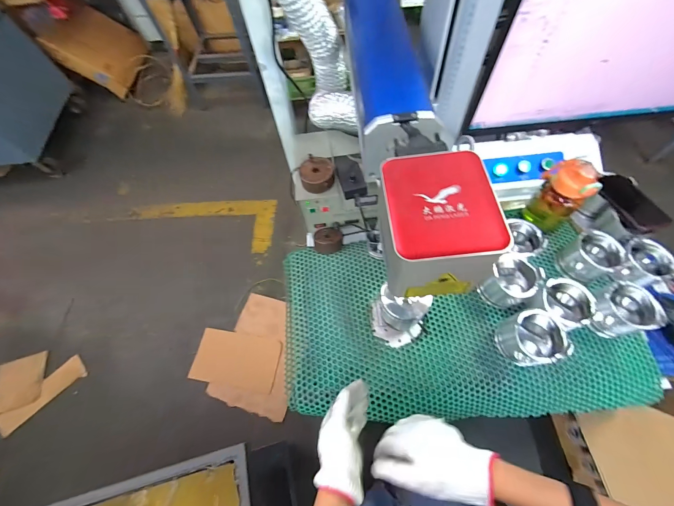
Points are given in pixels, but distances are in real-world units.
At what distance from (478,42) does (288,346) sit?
625 millimetres

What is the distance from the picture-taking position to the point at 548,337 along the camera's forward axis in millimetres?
558

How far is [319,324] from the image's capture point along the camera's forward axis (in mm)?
638

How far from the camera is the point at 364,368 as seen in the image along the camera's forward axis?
58.8 cm

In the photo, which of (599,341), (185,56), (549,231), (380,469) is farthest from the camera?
(185,56)

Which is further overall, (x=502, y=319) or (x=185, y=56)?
(x=185, y=56)

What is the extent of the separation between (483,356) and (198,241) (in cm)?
165.0

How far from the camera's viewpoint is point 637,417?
1082 mm

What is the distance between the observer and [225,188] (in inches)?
83.48

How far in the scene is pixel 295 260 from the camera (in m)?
0.715

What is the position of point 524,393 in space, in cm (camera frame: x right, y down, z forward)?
(36.2, 27.2, 56.4)

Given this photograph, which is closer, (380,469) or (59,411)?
(380,469)

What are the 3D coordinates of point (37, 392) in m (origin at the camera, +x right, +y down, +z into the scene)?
(-1.406, 0.652, 1.402)

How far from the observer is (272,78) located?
61.7cm

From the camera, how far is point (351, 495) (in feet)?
1.209

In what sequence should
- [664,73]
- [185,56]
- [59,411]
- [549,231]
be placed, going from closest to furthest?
[664,73]
[549,231]
[59,411]
[185,56]

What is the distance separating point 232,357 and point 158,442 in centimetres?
51.9

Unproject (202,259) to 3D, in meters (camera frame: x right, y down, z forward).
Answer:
(-0.805, 0.042, 1.776)

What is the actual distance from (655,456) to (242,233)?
2112 millimetres

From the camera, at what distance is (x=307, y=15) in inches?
23.19

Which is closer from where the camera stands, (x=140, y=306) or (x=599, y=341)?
(x=599, y=341)

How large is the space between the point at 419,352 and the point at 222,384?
1.145 meters

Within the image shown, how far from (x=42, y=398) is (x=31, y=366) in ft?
0.524
